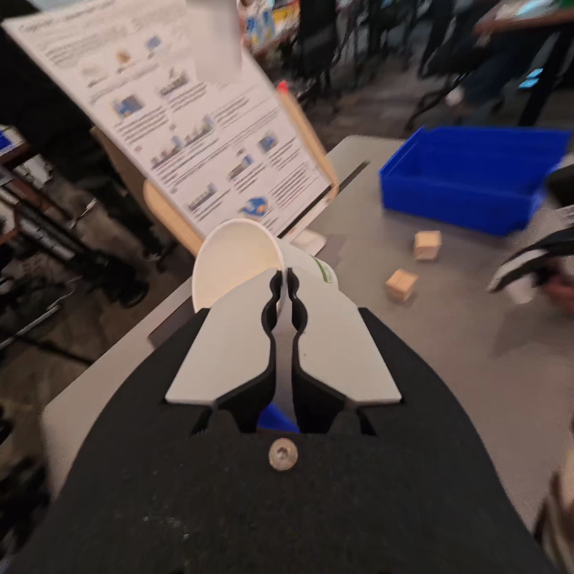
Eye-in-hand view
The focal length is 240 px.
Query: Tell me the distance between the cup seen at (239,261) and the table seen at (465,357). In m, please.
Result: 0.409
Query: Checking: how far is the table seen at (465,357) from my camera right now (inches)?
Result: 15.1
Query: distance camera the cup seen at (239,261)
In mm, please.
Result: 161
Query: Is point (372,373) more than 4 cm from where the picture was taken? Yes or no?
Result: Yes
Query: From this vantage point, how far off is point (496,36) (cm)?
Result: 147.3
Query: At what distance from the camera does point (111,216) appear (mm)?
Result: 1527
